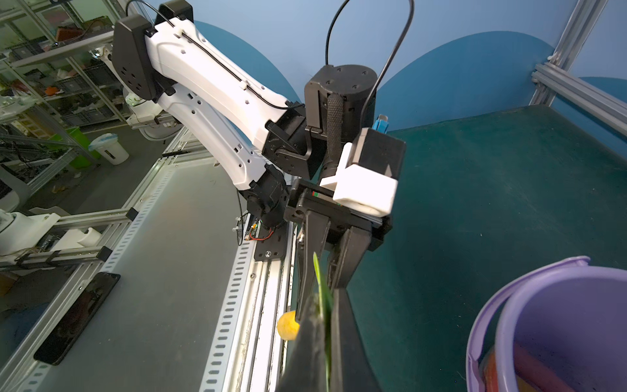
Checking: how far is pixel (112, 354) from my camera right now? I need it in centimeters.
42.7
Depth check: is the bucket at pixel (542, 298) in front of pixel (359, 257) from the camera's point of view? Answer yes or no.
no
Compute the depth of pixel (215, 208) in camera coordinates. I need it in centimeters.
64.0
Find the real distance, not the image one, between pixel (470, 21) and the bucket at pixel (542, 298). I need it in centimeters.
57.6
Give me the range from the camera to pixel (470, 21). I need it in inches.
20.6
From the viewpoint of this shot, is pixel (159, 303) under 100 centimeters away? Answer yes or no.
yes
